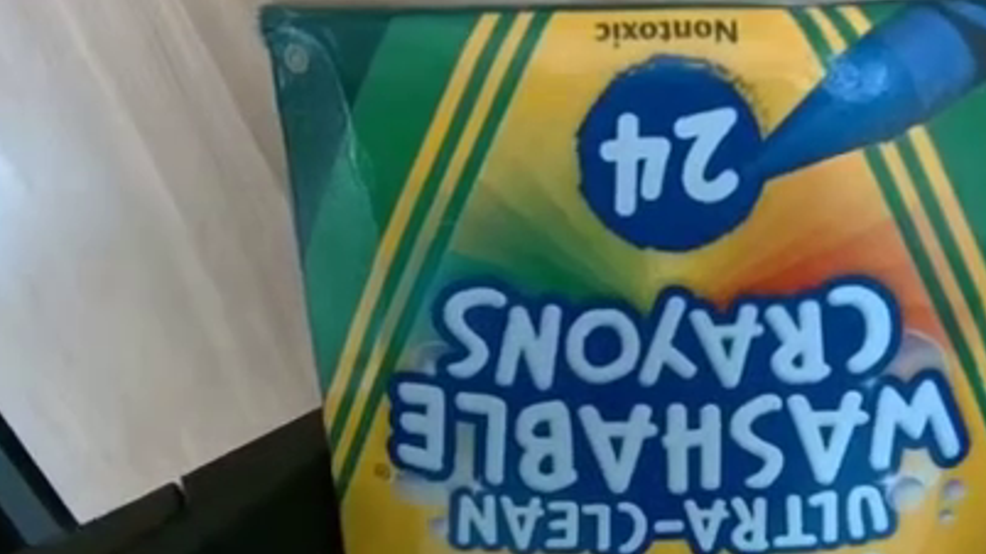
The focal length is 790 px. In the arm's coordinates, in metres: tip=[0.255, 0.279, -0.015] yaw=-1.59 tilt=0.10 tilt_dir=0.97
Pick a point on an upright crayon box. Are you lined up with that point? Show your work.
Upright crayon box: at (675, 351)
Where the gripper would land: (674, 420)
Error right in the picture ≈ 0.000 m
Error up in the picture ≈ 0.026 m
Picture right, in the arm's axes = (cos(yaw), sin(yaw)) = (cos(-1.59), sin(-1.59)) = (-0.019, -1.000)
Picture up, in the arm's axes = (-sin(yaw), cos(yaw)) = (1.000, -0.019)
Move = error right × picture right + error up × picture up = 0.000 × (-0.019, -1.000) + 0.026 × (1.000, -0.019) = (0.026, 0.000) m
Goal = tip + move = (0.255, 0.279) + (0.026, 0.000) = (0.281, 0.279) m
Distance to move = √(0.026² + 0.000²) = 0.026 m
Lined up (within 0.02 m)? 0.026 ≥ 0.02, so no
